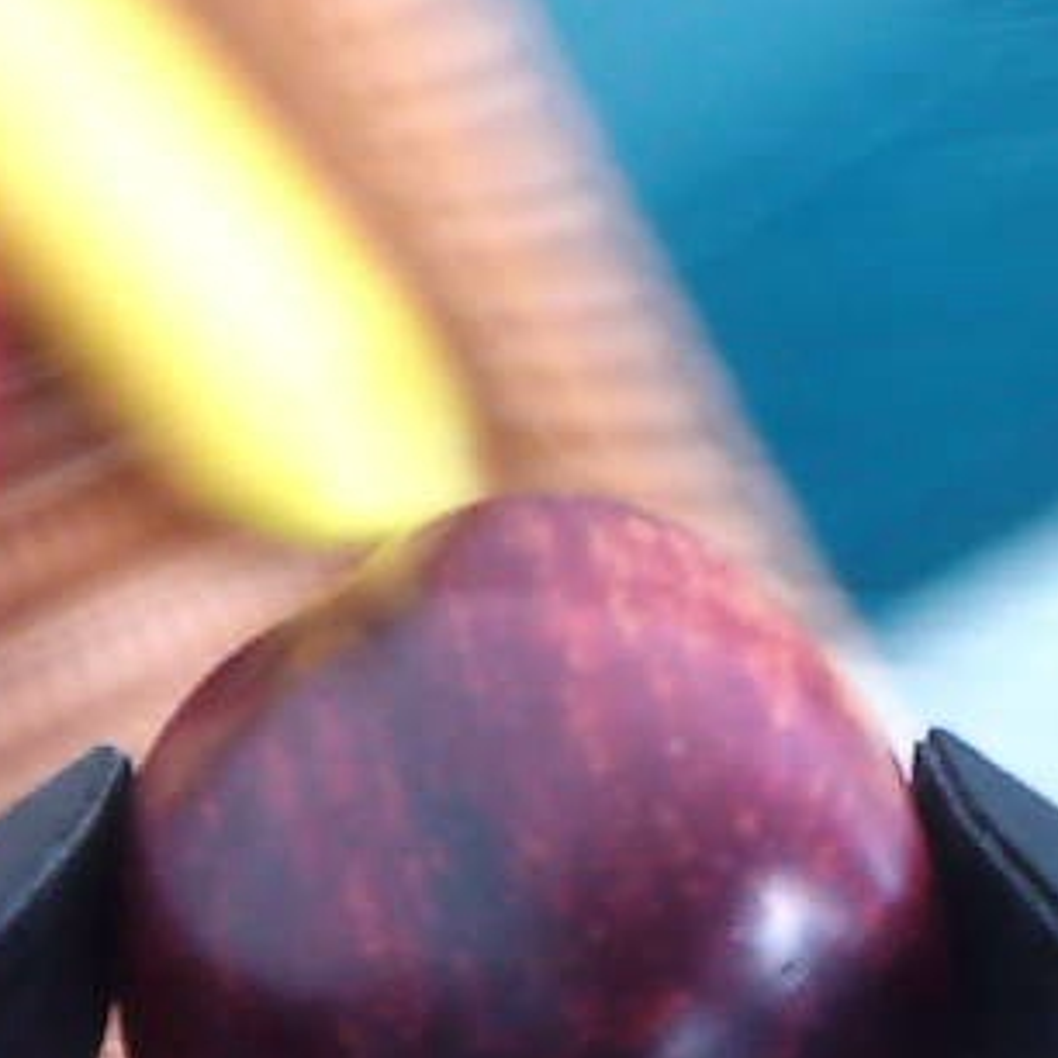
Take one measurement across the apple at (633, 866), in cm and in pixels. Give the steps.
True span ≈ 5.5 cm
Edge pixels: (126, 866), (928, 866)
Apparent span = 928 - 126 = 802 px
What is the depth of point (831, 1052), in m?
0.097
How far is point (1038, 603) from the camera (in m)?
0.307
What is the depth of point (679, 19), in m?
0.322
